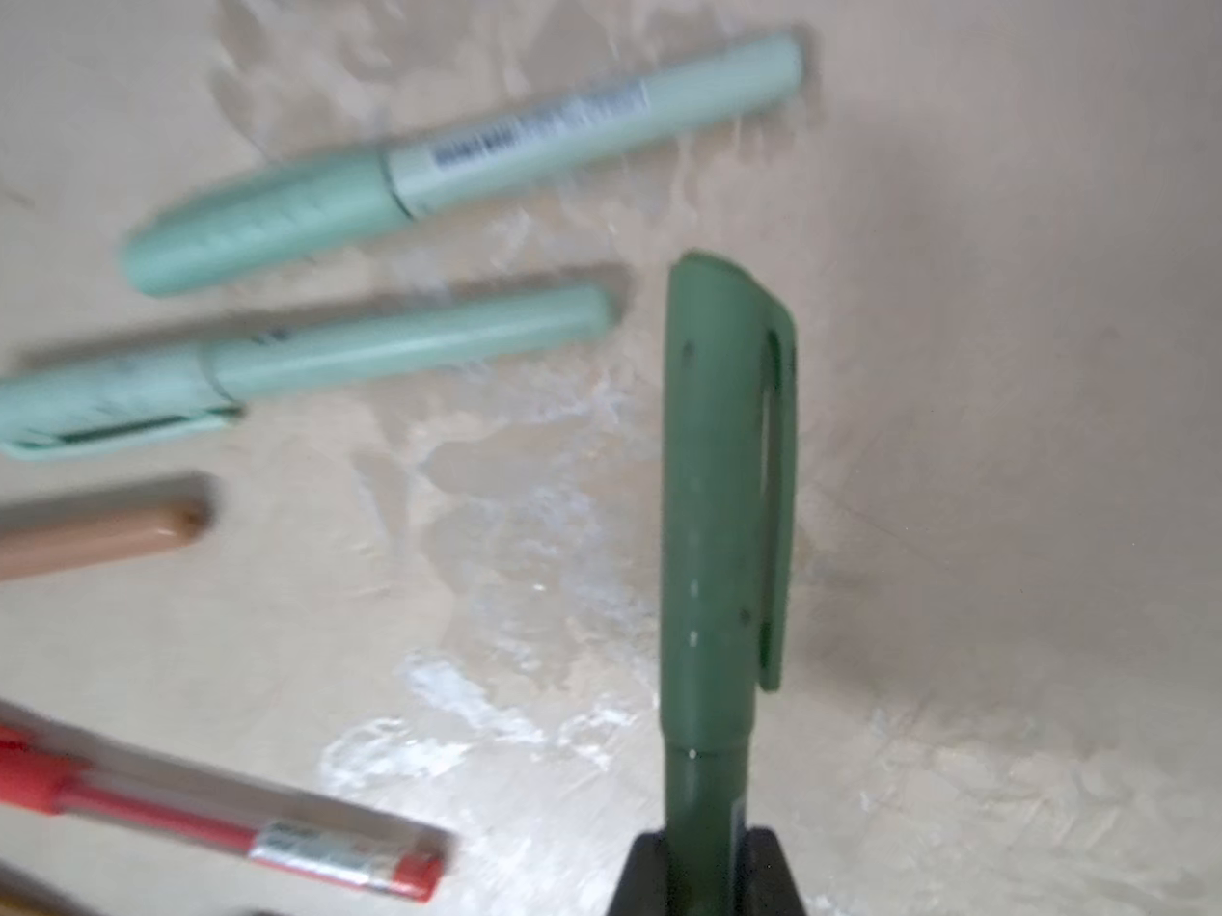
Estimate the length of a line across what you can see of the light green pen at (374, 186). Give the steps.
Physical span: about 13.9 cm
Opposite edges: (123, 262), (803, 59)
Apparent span = sqrt((803 - 123)^2 + (262 - 59)^2) = 710 px
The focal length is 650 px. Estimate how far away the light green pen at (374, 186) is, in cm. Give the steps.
Distance = focal length * physical span / apparent span = 650 * 13.9 / 710 = 12.7 cm
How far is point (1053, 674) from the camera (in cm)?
13.1
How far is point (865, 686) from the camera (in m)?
0.134
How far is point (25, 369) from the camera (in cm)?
14.5
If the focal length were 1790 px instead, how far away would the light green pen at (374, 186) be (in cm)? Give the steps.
Distance = focal length * physical span / apparent span = 1790 * 13.9 / 710 = 35.0 cm
